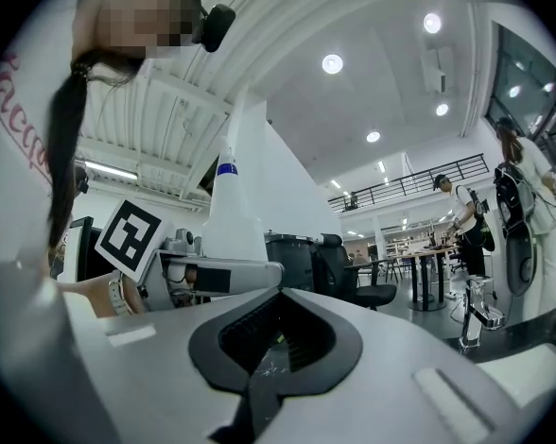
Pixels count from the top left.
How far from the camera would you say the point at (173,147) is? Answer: ~1.91 m
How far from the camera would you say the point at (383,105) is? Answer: ~3.13 m
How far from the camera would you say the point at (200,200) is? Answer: ~3.45 m
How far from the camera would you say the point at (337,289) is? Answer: ~1.18 m
